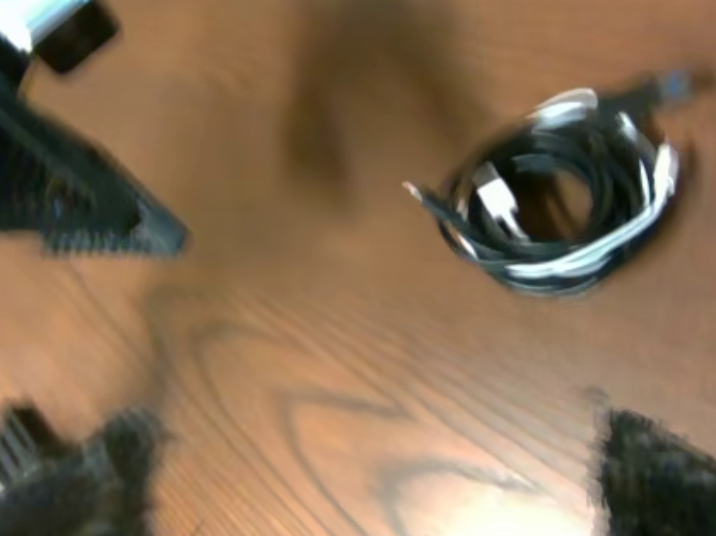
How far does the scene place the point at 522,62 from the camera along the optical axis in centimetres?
33.5

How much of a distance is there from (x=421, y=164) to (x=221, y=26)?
1.023 feet

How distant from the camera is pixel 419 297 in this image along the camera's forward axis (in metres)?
0.338

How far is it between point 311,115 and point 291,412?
8.93 inches

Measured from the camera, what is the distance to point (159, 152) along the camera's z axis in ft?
1.840

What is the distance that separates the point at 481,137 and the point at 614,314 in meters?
0.135

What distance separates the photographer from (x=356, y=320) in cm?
36.2

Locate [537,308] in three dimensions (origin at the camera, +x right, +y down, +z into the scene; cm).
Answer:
(9.5, 2.1, 29.2)

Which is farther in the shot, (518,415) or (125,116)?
(125,116)

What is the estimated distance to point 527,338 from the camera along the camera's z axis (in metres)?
0.292

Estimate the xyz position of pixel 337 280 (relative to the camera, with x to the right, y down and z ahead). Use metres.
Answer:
(-0.014, 0.009, 0.380)

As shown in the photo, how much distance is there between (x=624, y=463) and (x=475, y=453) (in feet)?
0.732

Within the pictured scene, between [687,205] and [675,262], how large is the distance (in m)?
0.028

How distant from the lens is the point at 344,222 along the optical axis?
15.30 inches

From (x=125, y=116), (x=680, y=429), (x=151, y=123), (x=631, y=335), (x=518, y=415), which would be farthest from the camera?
(x=125, y=116)

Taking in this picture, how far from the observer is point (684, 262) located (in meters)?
0.256

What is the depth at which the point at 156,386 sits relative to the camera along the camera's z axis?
1.544 ft

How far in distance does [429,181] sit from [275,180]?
14.4 cm

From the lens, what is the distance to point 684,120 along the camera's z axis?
10.67 inches

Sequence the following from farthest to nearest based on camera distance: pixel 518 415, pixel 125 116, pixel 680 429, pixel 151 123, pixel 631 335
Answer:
pixel 125 116, pixel 151 123, pixel 518 415, pixel 631 335, pixel 680 429

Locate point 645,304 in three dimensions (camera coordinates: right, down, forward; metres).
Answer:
(0.137, 0.017, 0.262)

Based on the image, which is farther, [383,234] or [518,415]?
[383,234]
